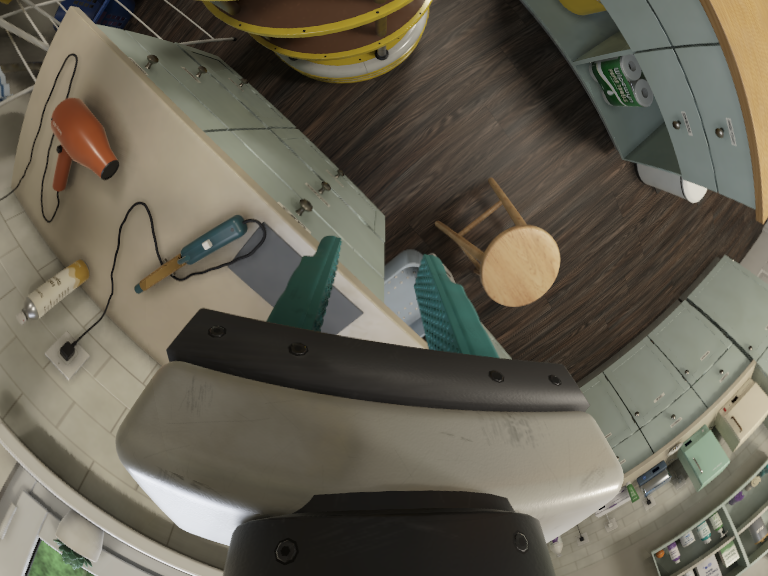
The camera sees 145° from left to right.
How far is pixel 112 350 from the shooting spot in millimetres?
490

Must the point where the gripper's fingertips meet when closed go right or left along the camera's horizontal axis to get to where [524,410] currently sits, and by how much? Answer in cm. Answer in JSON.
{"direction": "right", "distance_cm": 3.8}

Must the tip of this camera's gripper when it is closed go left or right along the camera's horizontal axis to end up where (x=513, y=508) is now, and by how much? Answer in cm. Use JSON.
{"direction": "right", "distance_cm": 2.6}

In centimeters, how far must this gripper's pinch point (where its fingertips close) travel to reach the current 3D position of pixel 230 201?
34.4

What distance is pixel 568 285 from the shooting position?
1456 mm

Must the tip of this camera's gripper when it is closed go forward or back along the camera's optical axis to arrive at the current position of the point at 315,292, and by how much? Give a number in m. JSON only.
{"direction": "back", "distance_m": 0.071}

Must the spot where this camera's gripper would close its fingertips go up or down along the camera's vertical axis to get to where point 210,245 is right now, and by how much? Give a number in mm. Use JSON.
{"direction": "up", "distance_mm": 49}

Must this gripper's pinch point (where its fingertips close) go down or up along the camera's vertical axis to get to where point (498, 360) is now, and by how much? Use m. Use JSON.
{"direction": "down", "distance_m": 0.036}

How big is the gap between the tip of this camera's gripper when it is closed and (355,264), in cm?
44.3

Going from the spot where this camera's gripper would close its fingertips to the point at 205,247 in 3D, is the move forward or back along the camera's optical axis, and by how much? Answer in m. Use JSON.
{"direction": "forward", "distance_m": 0.218}

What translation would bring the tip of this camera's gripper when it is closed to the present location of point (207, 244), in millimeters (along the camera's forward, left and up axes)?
(216, 262, 50)

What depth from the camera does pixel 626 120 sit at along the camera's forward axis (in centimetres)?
91.3

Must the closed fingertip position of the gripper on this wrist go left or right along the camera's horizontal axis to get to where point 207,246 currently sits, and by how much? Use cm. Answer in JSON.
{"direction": "left", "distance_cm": 26.3}

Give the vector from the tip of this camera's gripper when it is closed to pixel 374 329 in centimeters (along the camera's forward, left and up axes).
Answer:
(33.8, 1.3, -8.7)

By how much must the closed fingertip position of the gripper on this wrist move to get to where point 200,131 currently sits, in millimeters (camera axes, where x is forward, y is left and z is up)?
(185, 283, 229)

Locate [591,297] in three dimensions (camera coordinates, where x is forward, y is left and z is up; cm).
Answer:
(149.5, -121.7, -5.6)

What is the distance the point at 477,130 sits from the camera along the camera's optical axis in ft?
3.624
